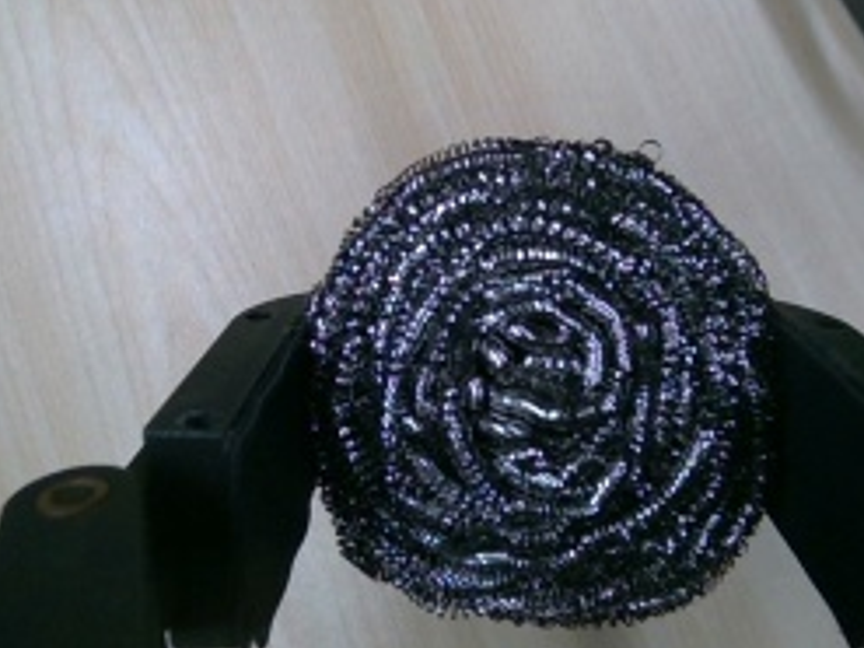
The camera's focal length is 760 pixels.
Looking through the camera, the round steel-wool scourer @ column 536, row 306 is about 7.1cm away.
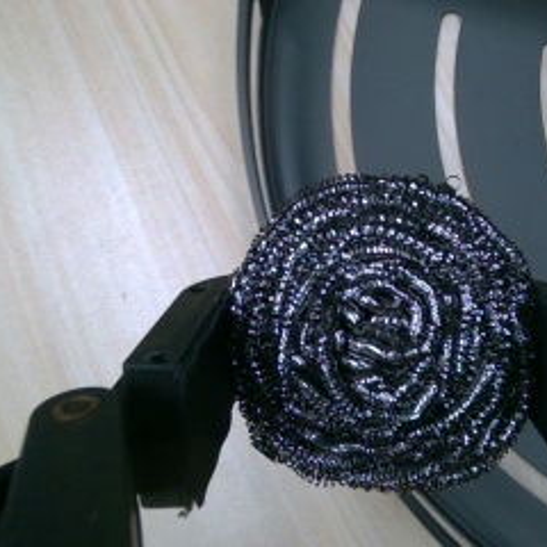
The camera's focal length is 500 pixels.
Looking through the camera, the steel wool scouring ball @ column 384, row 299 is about 7.1cm away.
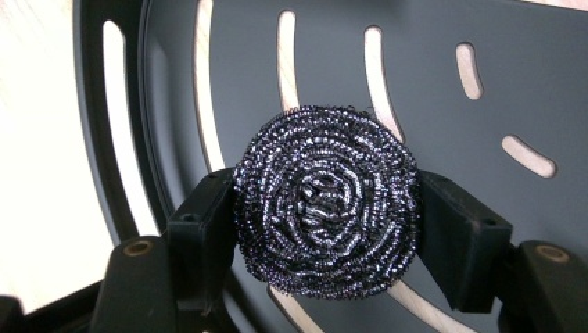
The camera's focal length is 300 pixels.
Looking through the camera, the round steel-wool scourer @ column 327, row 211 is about 7.0cm away.
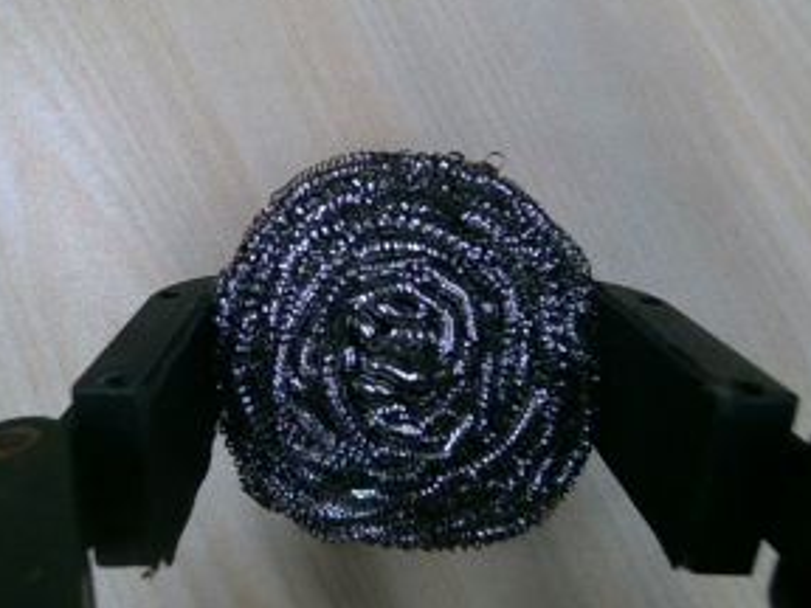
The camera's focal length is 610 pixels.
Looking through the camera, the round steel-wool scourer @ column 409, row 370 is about 7.1cm away.
